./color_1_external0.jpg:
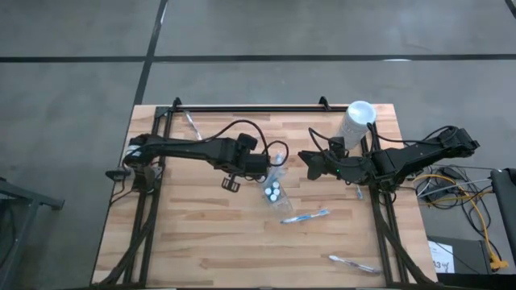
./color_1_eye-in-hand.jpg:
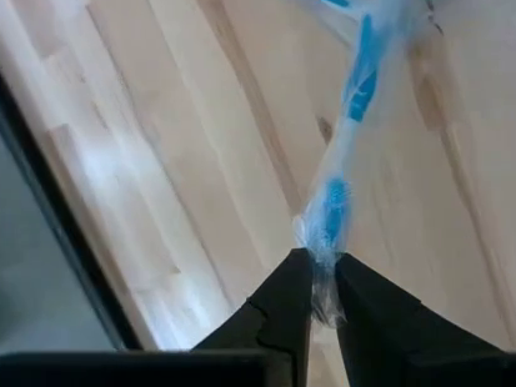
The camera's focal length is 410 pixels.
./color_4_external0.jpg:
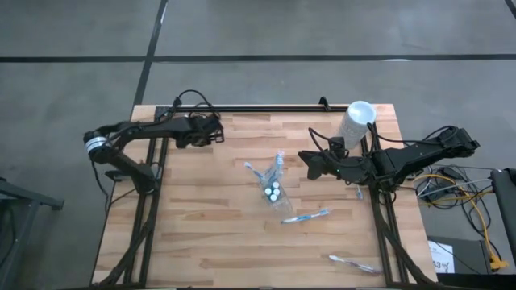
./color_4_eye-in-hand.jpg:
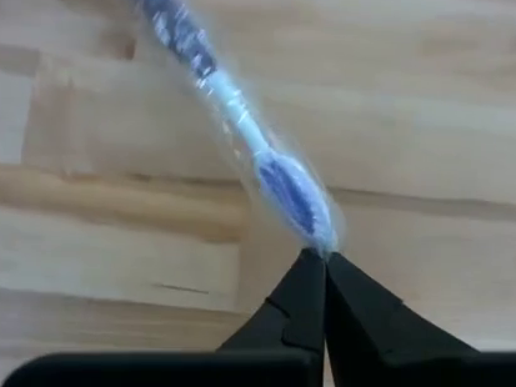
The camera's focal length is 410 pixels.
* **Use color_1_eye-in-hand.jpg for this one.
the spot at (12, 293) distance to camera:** 227.1 cm
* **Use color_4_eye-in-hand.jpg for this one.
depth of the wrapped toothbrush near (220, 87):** 14.8 cm
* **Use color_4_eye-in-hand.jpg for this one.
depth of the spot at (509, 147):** 15.2 cm
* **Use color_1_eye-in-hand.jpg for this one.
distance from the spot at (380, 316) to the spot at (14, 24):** 40.8 cm
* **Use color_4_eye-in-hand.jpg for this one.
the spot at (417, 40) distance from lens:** 15.6 cm
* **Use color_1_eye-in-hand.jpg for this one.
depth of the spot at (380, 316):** 6.9 cm
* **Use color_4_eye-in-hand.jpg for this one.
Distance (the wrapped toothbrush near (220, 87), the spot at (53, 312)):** 10.3 cm
